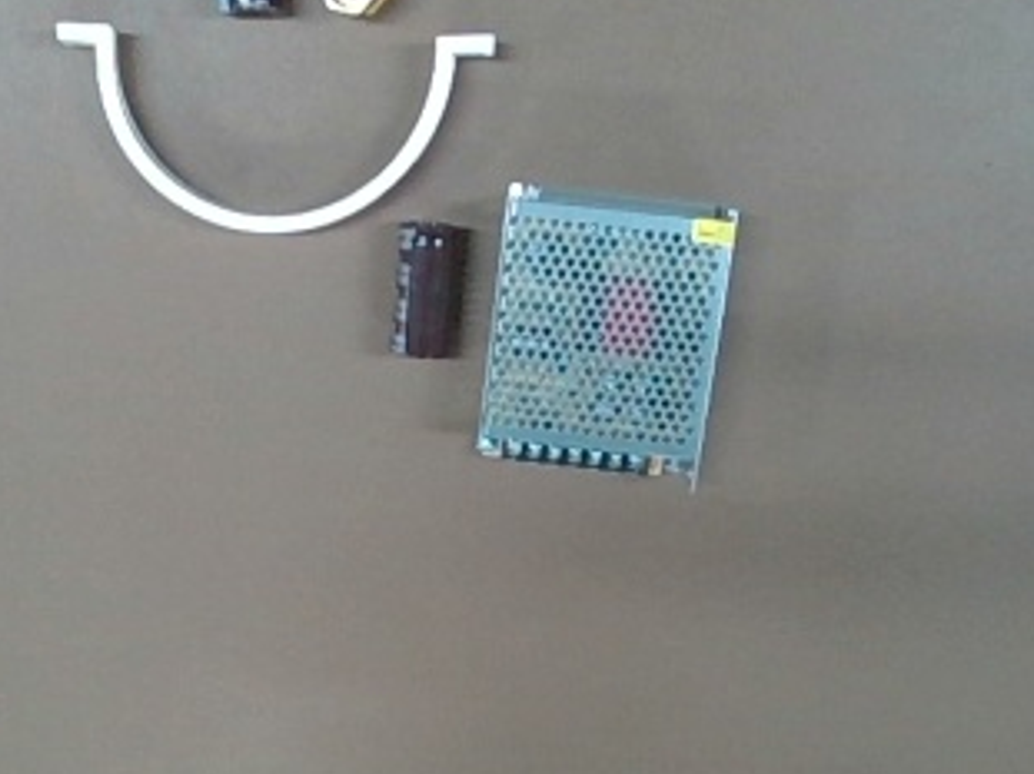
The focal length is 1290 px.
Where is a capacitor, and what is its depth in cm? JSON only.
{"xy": [433, 250], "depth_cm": 58.7}
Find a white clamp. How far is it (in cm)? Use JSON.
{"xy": [84, 34], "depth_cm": 58.0}
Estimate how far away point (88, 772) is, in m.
0.674
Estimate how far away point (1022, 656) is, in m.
0.633
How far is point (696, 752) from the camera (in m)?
0.653
